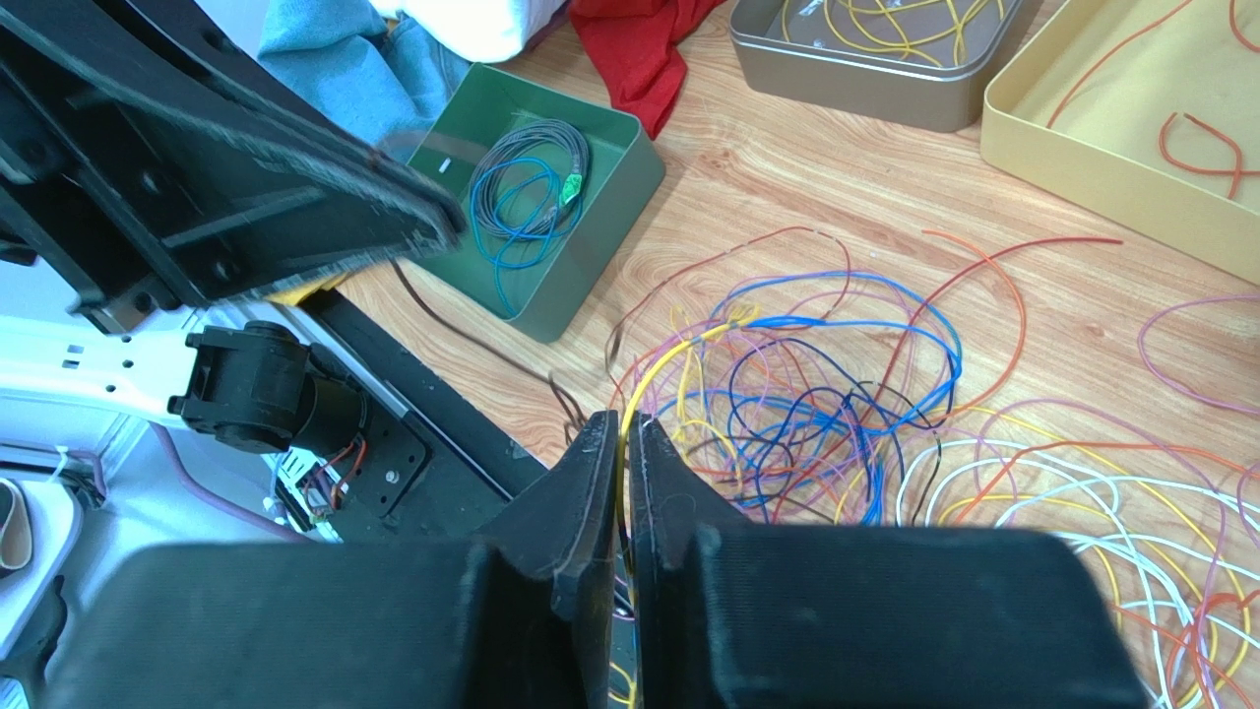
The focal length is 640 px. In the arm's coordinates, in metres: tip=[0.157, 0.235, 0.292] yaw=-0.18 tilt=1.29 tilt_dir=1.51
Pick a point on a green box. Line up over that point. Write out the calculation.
Green box: pixel (550, 215)
Going straight down, the gripper lands at: (804, 539)
Error right in the image ≈ -0.178 m
Error up in the image ≈ 0.269 m
Image right, in the arm's axes = (cos(yaw), sin(yaw)) = (cos(-0.18), sin(-0.18)) = (0.984, -0.179)
Image up, in the arm's axes = (-sin(yaw), cos(yaw)) = (0.179, 0.984)
Move = error right × image right + error up × image up = -0.178 × (0.984, -0.179) + 0.269 × (0.179, 0.984) = (-0.127, 0.297) m
Target = tip + move = (0.157, 0.235) + (-0.127, 0.297) = (0.030, 0.532) m
Length of the move = √((-0.127)² + 0.297²) = 0.323 m
Lined up before the move (within 0.02 m)? 0.323 ≥ 0.02, so no
